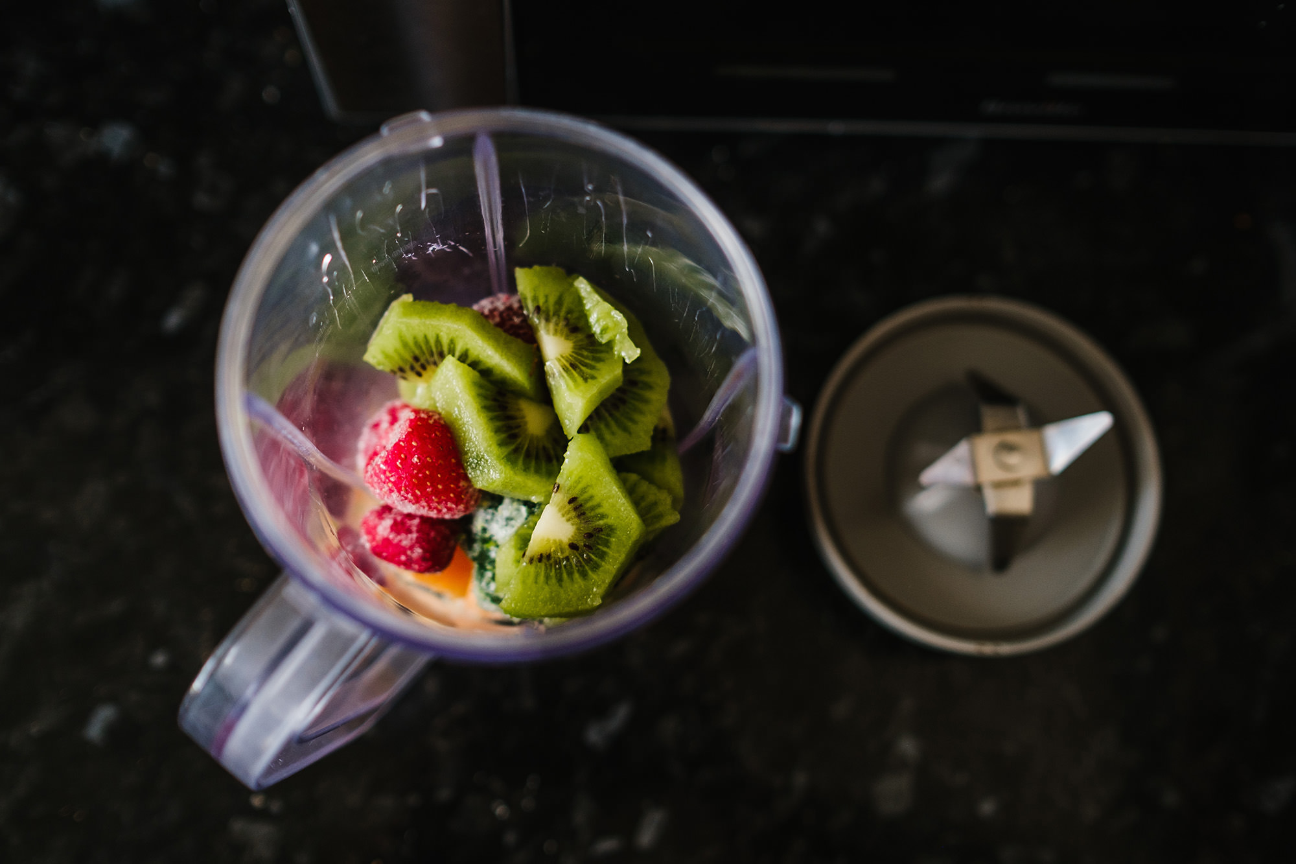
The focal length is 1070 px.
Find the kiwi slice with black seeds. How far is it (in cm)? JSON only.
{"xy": [455, 339], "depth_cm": 26.6}
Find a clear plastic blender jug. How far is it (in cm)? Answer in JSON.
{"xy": [325, 395], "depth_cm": 28.8}
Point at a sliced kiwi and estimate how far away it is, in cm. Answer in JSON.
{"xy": [570, 540], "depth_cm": 25.6}
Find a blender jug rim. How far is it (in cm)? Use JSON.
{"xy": [242, 427], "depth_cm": 24.4}
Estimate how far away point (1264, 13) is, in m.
0.311
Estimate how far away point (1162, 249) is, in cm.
40.4
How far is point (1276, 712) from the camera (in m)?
0.388
